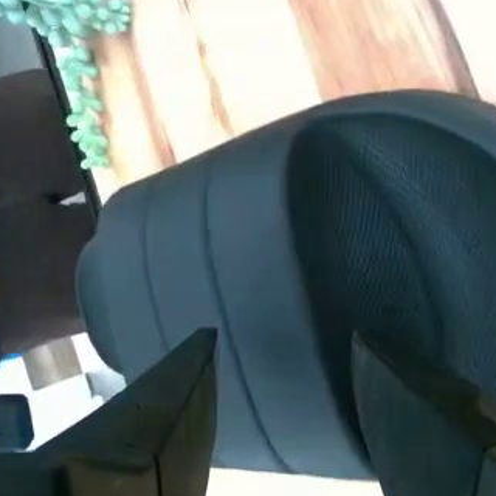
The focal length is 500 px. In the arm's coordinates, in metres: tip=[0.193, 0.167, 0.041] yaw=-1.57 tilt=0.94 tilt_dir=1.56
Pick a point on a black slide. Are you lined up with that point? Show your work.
Black slide: pixel (397, 219)
Going straight down, the gripper lands at: (313, 337)
Gap right in the picture ≈ 0.006 m
Gap up in the picture ≈ 0.026 m
Picture right, in the arm's axes = (cos(yaw), sin(yaw)) = (cos(-1.57), sin(-1.57)) = (0.001, -1.000)
Picture up, in the arm's axes = (-sin(yaw), cos(yaw)) = (1.000, 0.001)
Move = gap right · picture right + gap up · picture up = 0.006 · (0.001, -1.000) + 0.026 · (1.000, 0.001) = (0.026, -0.006) m
Target = tip + move = (0.193, 0.167) + (0.026, -0.006) = (0.219, 0.161) m
Distance to move = √(0.026² + (-0.006)²) = 0.027 m
Lined up (within 0.02 m)? 0.027 ≥ 0.02, so no
